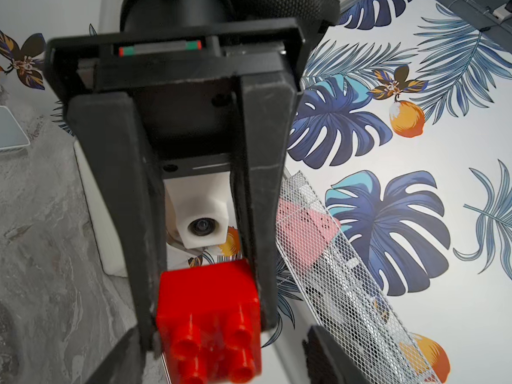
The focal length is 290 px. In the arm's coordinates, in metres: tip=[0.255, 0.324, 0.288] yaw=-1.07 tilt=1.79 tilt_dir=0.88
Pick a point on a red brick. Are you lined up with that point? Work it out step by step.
Red brick: pixel (208, 319)
Going straight down, the gripper lands at: (231, 343)
Offset right in the picture ≈ -0.011 m
Offset up in the picture ≈ -0.001 m
Picture right, in the arm's axes = (cos(yaw), sin(yaw)) = (cos(-1.07), sin(-1.07)) = (0.480, -0.877)
Picture up, in the arm's axes = (-sin(yaw), cos(yaw)) = (0.877, 0.480)
Move = offset right · picture right + offset up · picture up = -0.011 · (0.480, -0.877) + (-0.001) · (0.877, 0.480) = (-0.006, 0.009) m
Target = tip + move = (0.255, 0.324) + (-0.006, 0.009) = (0.249, 0.333) m
Distance to move = √((-0.006)² + 0.009²) = 0.011 m
Lined up (within 0.02 m)? 0.011 < 0.02, so yes
